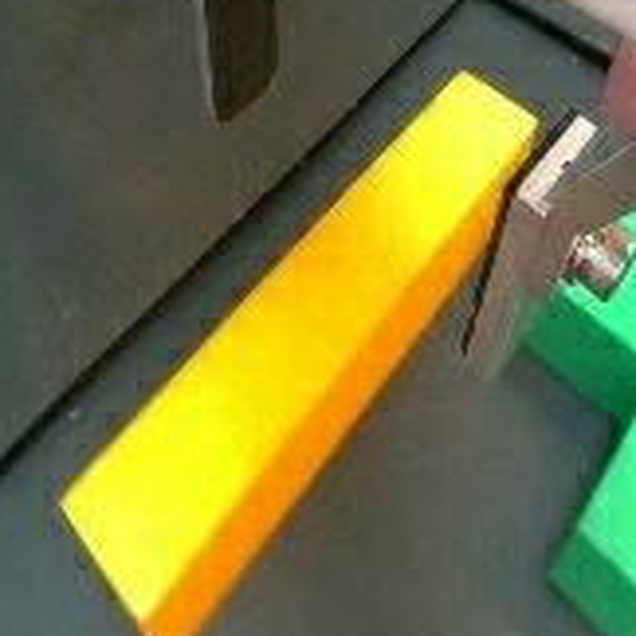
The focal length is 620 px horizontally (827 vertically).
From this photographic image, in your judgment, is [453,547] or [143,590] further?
[453,547]

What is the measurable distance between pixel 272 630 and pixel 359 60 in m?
0.199

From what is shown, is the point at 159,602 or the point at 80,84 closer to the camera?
the point at 159,602

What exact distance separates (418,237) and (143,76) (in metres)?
0.114

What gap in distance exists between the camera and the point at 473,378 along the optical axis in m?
0.233

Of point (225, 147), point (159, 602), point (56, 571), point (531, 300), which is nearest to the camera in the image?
point (531, 300)

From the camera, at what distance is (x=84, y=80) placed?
222 millimetres

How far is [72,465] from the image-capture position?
0.704 ft

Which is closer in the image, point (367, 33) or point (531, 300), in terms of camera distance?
point (531, 300)

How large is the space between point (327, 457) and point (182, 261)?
83 mm

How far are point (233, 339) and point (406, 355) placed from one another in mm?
74

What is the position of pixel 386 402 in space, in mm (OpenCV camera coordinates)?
(25, 23, 227)

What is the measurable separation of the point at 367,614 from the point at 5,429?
0.129m

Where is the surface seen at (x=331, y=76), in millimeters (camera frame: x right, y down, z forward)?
(6, -84, 286)

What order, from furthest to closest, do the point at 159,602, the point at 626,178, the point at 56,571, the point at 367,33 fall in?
the point at 367,33 > the point at 56,571 > the point at 159,602 > the point at 626,178

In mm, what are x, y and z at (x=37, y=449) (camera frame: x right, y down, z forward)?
(-100, 35, 218)

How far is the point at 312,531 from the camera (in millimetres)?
204

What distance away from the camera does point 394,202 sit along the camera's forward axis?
0.223 m

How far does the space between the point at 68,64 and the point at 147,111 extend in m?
0.030

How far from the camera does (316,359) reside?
0.192 meters

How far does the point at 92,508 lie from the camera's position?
16.9cm

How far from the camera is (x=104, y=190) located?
8.89 inches

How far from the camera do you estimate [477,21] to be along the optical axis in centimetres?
33.8
